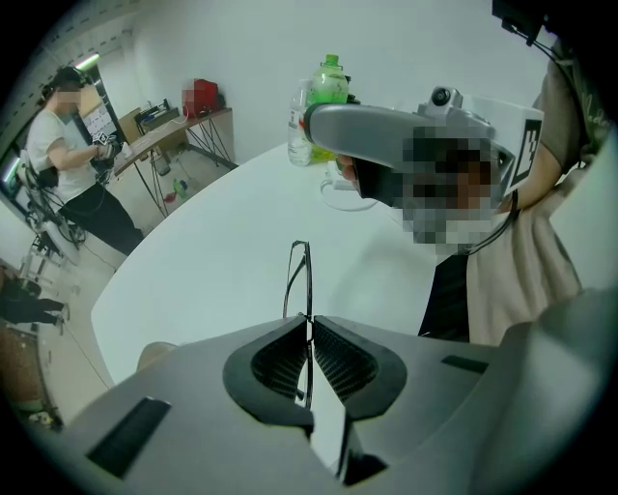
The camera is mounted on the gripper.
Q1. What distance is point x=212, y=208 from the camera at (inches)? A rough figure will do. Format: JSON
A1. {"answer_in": 12}

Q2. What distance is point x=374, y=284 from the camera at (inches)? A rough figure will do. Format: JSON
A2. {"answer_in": 10}

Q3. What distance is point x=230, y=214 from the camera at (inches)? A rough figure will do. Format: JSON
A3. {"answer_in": 12}

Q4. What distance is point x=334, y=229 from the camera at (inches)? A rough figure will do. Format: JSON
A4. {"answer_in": 12}

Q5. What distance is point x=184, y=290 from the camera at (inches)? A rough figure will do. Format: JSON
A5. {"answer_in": 8}

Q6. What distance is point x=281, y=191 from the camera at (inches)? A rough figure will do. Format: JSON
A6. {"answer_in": 14}

